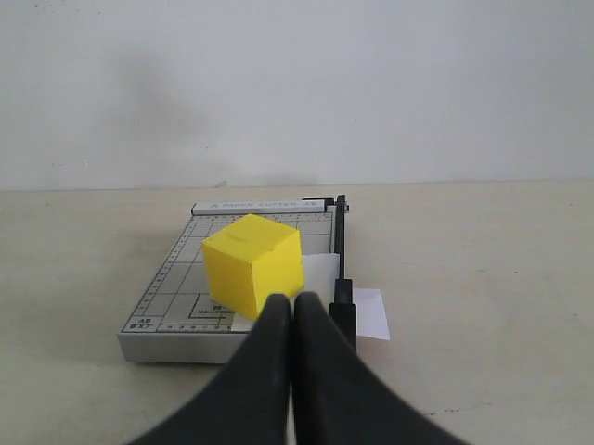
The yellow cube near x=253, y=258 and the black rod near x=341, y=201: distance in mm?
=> 221
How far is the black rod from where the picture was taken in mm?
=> 557
